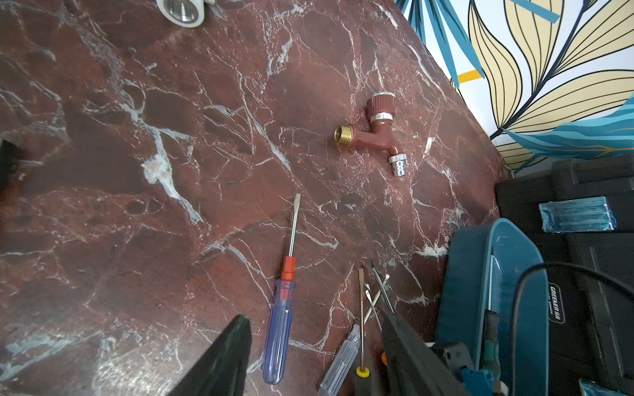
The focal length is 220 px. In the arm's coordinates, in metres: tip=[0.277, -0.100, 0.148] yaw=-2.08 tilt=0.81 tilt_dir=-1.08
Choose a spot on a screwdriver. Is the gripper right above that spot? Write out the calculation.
Screwdriver: pixel (278, 334)
Spot straight below the gripper: (244, 277)
Error right in the image ≈ 0.030 m
Error up in the image ≈ -0.048 m
Image right, in the arm's axes = (cos(yaw), sin(yaw)) = (cos(-2.08), sin(-2.08)) = (-0.487, -0.873)
Image up, in the arm's axes = (-sin(yaw), cos(yaw)) = (0.873, -0.487)
Move = error right × image right + error up × image up = 0.030 × (-0.487, -0.873) + (-0.048) × (0.873, -0.487) = (-0.057, -0.003) m
Goal = tip + move = (0.277, -0.100) + (-0.057, -0.003) = (0.220, -0.103) m
Distance to move = √((-0.057)² + (-0.003)²) = 0.057 m
Lined up (within 0.02 m)? 0.057 ≥ 0.02, so no
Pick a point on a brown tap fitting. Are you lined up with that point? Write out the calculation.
Brown tap fitting: pixel (379, 139)
Spot straight below the gripper: (244, 277)
Error right in the image ≈ 0.160 m
Error up in the image ≈ 0.157 m
Image right, in the arm's axes = (cos(yaw), sin(yaw)) = (cos(-2.08), sin(-2.08)) = (-0.487, -0.873)
Image up, in the arm's axes = (-sin(yaw), cos(yaw)) = (0.873, -0.487)
Move = error right × image right + error up × image up = 0.160 × (-0.487, -0.873) + 0.157 × (0.873, -0.487) = (0.059, -0.216) m
Goal = tip + move = (0.277, -0.100) + (0.059, -0.216) = (0.336, -0.316) m
Distance to move = √(0.059² + (-0.216)²) = 0.224 m
Lined up (within 0.02 m)? 0.224 ≥ 0.02, so no
